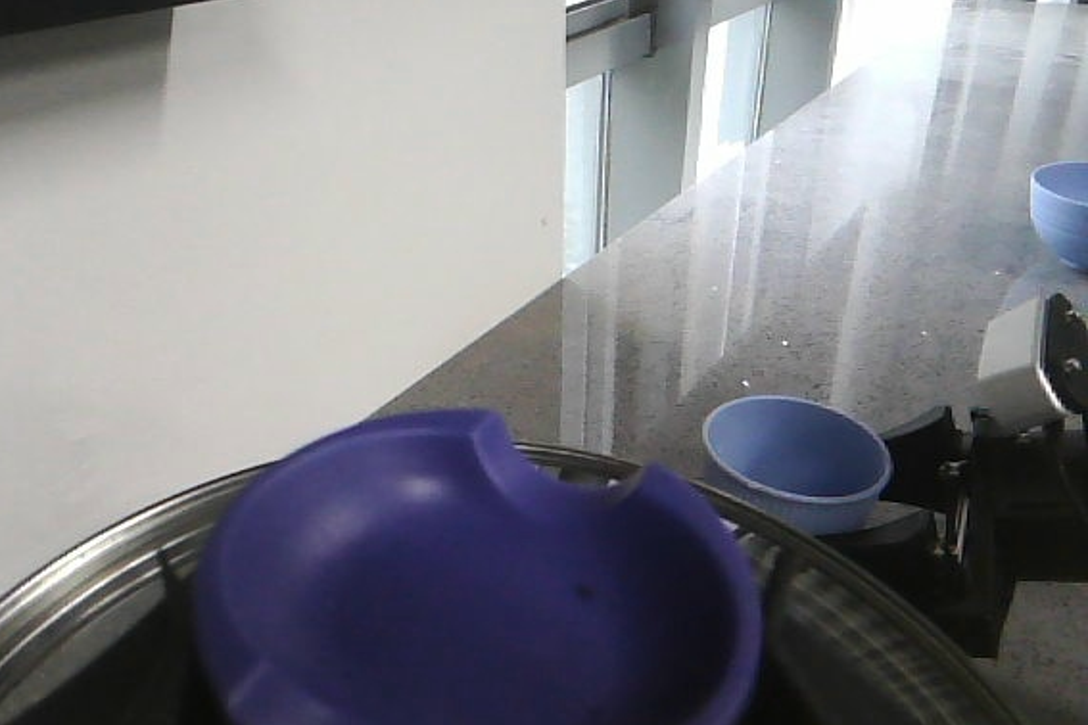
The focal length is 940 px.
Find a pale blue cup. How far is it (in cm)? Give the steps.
Location: (791, 457)
Opposite edges: (708, 414), (878, 499)
Size in pixels = √((878 − 708)² + (499 − 414)²) = 190 px
Physical size ≈ 9.0 cm
Depth = focal length × physical size ÷ size in pixels = 940 × 9.0 ÷ 190 = 44.5 cm
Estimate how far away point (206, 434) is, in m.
0.55
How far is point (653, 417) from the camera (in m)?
0.67
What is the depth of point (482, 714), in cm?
8.5
